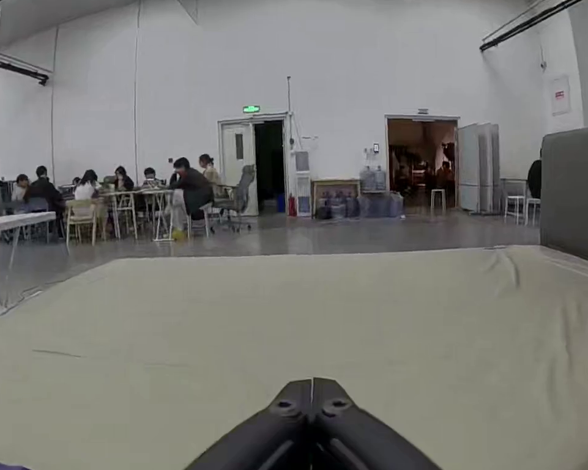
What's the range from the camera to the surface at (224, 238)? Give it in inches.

195.7 inches

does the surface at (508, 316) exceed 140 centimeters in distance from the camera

no

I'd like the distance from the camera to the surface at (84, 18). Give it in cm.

656.0 centimeters

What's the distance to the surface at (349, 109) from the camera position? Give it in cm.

687.9 centimeters

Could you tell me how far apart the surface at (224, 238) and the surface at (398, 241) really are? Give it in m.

2.424 meters

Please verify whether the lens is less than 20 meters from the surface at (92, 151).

yes

